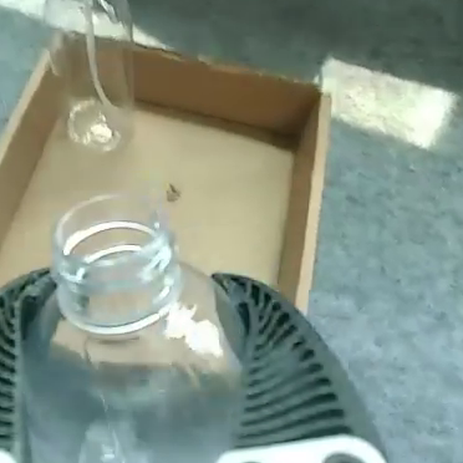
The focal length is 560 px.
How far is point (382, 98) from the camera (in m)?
0.35
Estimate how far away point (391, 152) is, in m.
0.33
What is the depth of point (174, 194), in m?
0.30
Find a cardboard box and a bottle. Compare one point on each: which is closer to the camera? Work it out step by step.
Cardboard box: at (230, 138), depth ~ 32.4 cm
Bottle: at (133, 344), depth ~ 9.8 cm
Comparison: 9.8 < 32.4
Closer to the camera: bottle
